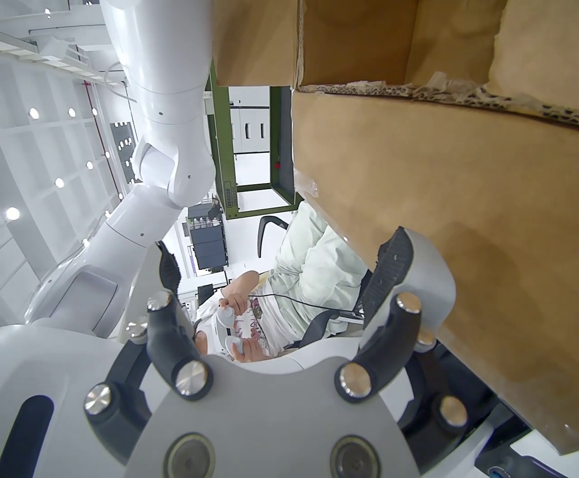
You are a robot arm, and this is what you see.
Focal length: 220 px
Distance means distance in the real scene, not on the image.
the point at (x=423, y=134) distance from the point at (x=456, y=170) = 2.5 centimetres
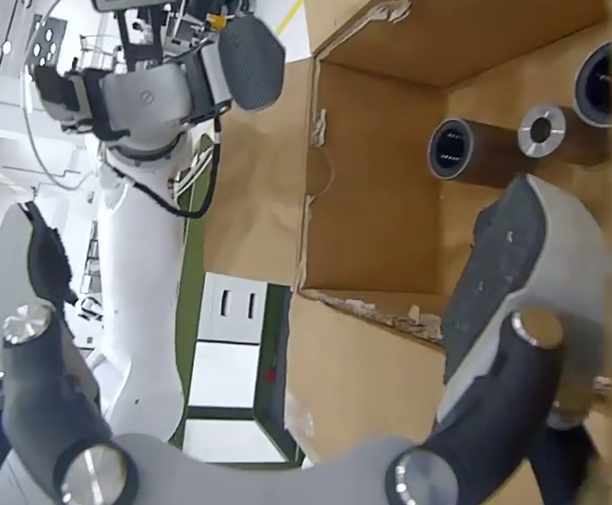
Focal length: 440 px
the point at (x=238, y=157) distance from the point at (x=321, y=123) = 10.0 centimetres
